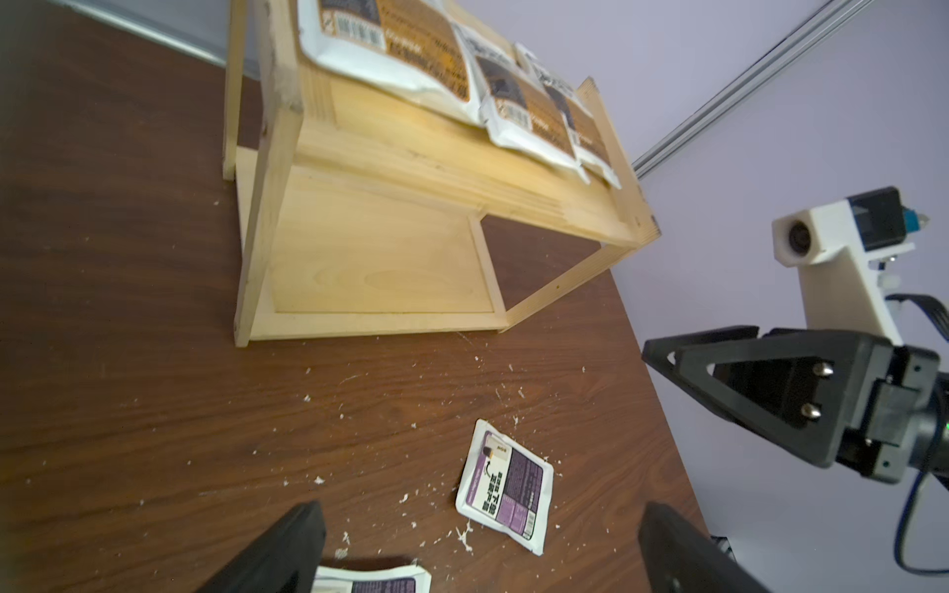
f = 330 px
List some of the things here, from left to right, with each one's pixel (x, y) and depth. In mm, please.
1. wooden shelf rack: [257, 192], 145 mm
2. purple and white pouch: [504, 487], 371 mm

